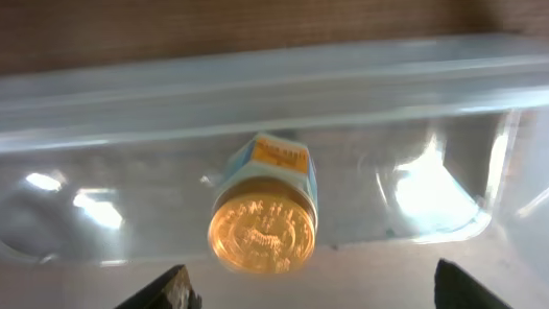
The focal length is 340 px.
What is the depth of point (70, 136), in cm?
16.6
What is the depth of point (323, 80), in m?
0.155
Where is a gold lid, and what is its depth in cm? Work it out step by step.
Pixel: (262, 234)
Opposite edges: (209, 232), (314, 232)
Size in pixels = 314 - 209 = 105 px
Real size ≈ 3.8 cm
Distance from the camera = focal length × real size / size in pixels = 340 × 3.8 / 105 = 12.3 cm
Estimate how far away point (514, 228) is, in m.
0.197
